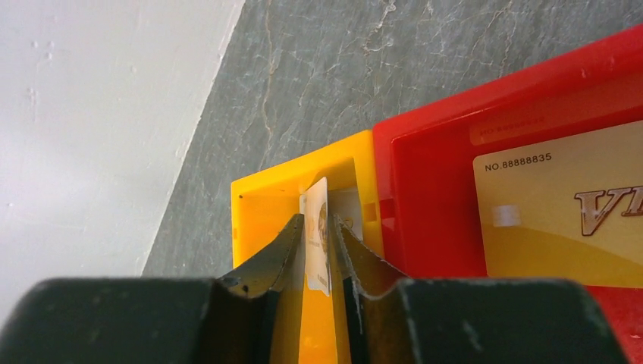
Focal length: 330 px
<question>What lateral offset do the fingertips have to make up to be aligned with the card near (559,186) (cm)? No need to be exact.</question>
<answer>That's 9 cm right.</answer>
